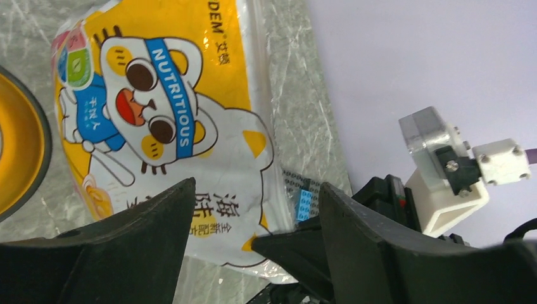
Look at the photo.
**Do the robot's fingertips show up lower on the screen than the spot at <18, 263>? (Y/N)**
N.

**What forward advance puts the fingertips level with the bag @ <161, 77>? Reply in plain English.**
The remaining forward travel before the fingers are even with the bag @ <161, 77> is 10 centimeters.

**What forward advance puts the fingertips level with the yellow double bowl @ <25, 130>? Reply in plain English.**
The remaining forward travel before the fingers are even with the yellow double bowl @ <25, 130> is 13 centimeters.

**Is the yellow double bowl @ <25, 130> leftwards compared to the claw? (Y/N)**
Y

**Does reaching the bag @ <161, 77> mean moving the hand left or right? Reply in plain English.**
Compared with the jaws, the bag @ <161, 77> is off to the left.

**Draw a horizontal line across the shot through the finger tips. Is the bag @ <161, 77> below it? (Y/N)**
N.

